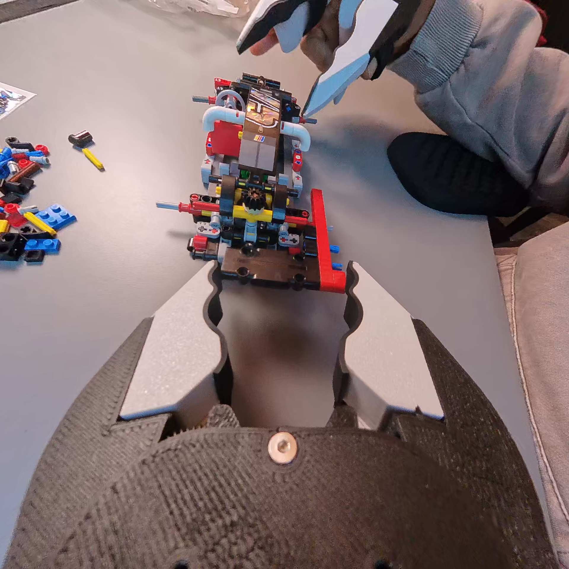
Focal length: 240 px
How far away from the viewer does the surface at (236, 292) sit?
17.1 cm

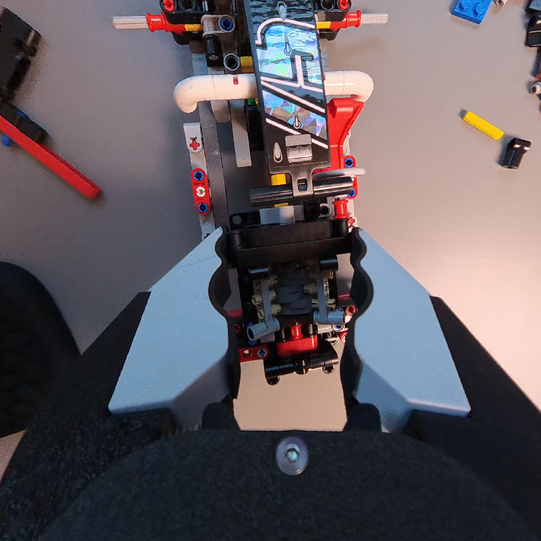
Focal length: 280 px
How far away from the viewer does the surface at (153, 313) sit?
8.7 cm

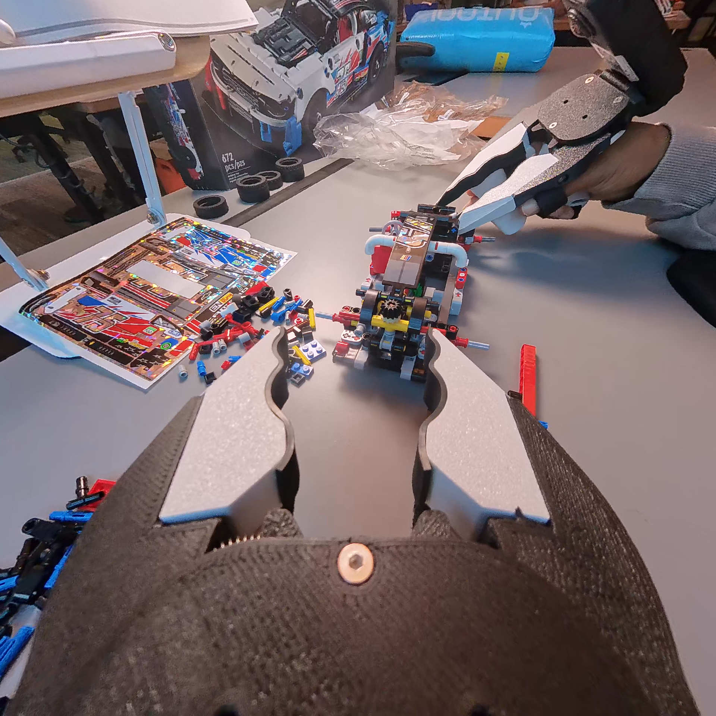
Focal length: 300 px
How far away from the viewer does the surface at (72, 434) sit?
20.0 cm

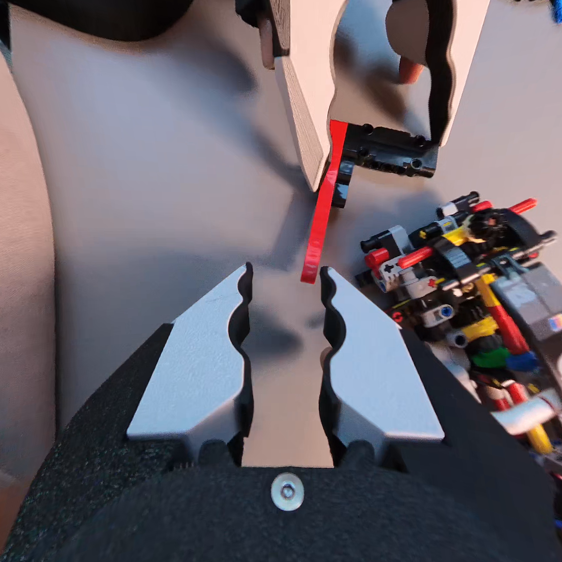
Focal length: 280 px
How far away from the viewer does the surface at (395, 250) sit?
15.2 cm

